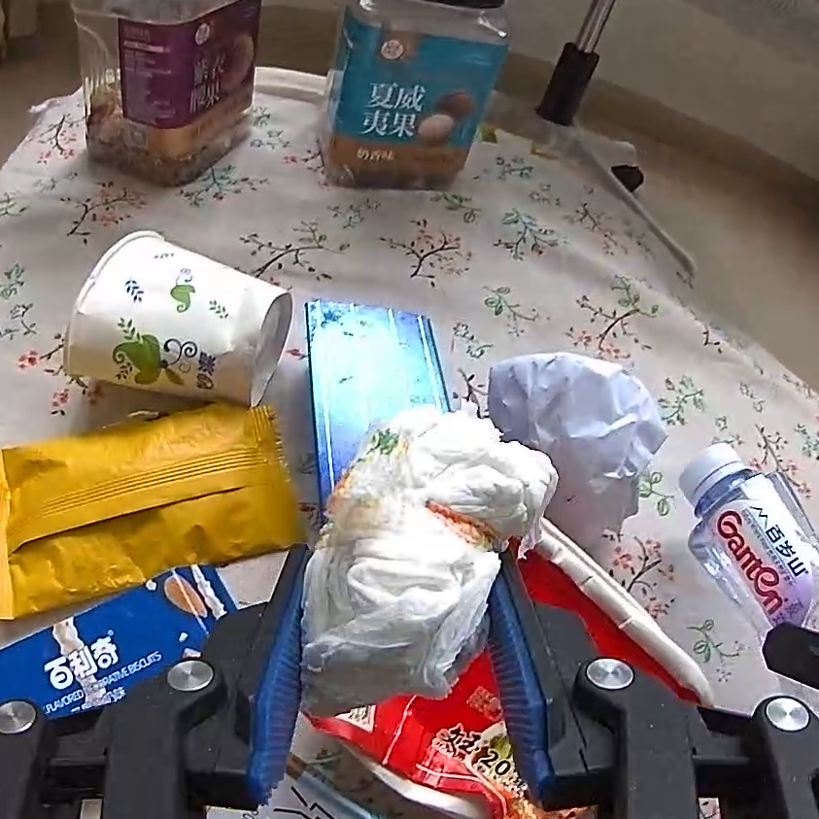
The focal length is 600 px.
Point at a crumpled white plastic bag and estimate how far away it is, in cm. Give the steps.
Pixel: (423, 541)
Endpoints: (321, 528), (485, 607)
Apparent span = sqrt((485 - 321)**2 + (607 - 528)**2) = 182 px
True span ~ 3.5 cm
Distance from the camera = focal length * true span / apparent span = 600 * 3.5 / 182 = 11.5 cm
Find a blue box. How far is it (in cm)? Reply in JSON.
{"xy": [374, 376], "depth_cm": 24.2}
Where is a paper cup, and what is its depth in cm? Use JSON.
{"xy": [175, 332], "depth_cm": 22.4}
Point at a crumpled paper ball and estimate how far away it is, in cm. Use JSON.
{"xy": [583, 434], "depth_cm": 22.7}
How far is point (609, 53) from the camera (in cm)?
108.3
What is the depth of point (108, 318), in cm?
22.0
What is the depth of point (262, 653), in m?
0.085
